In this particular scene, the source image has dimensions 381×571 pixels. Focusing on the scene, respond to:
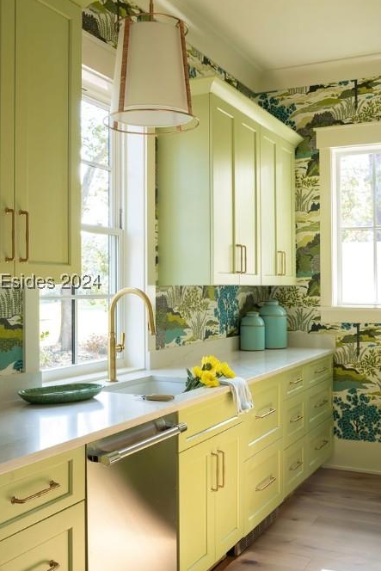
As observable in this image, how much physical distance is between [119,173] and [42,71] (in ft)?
3.70

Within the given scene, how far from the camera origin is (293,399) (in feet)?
12.0

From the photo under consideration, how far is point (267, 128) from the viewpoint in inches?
160

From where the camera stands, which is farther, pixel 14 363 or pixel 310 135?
pixel 310 135

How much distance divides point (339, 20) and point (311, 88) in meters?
0.86

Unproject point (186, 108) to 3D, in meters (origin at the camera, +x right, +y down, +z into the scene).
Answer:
(-0.01, -0.61, 2.14)

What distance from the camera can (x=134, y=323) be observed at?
10.7ft

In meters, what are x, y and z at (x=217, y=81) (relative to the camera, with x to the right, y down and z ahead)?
(0.14, -1.06, 3.23)

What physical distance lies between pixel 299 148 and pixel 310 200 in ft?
1.32

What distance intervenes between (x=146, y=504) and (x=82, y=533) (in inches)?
15.0

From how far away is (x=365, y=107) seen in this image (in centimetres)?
440

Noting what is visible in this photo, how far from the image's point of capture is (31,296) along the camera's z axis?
245cm

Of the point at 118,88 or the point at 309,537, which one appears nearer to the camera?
the point at 118,88

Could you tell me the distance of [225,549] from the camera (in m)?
2.75

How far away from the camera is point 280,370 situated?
3.36m

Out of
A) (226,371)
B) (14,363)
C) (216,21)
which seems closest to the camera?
(14,363)

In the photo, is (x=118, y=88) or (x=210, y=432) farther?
(x=210, y=432)

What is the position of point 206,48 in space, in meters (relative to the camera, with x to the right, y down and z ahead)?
(0.10, -1.46, 3.84)

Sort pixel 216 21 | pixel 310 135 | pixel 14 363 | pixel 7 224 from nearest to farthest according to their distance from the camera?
pixel 7 224, pixel 14 363, pixel 216 21, pixel 310 135

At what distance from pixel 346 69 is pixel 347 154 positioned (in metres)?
0.60

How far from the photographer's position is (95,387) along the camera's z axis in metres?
2.43

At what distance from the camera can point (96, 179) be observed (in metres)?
3.05

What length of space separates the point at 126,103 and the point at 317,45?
8.19 ft
